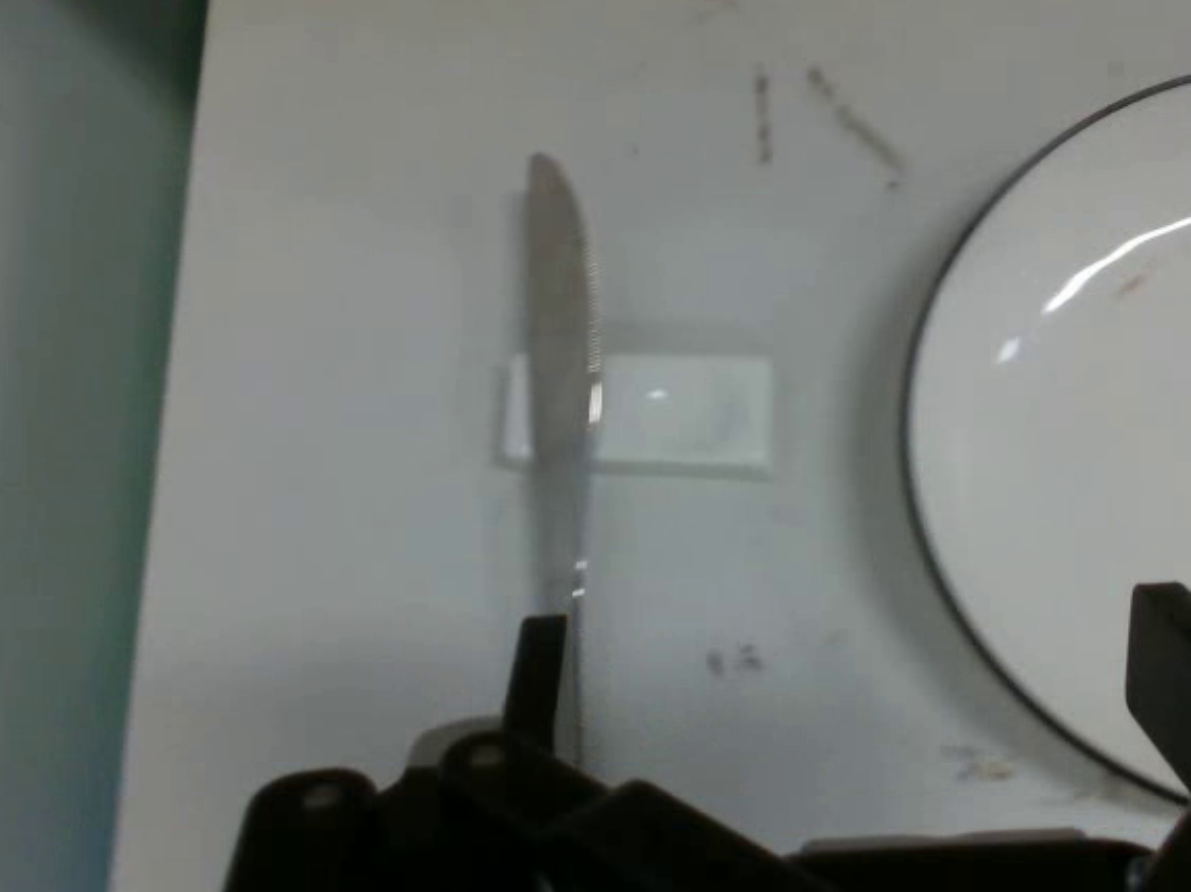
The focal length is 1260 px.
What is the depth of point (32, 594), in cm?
40.2
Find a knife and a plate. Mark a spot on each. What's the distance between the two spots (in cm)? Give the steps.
Knife: pixel (563, 297), depth: about 34.8 cm
Plate: pixel (1106, 406), depth: about 32.3 cm
Difference in the image plane: about 14.3 cm
Depth difference = 34.8 - 32.3 = 2.5 cm
Distance = sqrt(difference in the image plane^2 + depth difference^2) = sqrt(14.3^2 + 2.5^2) = 14.5 cm
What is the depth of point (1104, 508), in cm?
32.0
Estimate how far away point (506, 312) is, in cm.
37.1
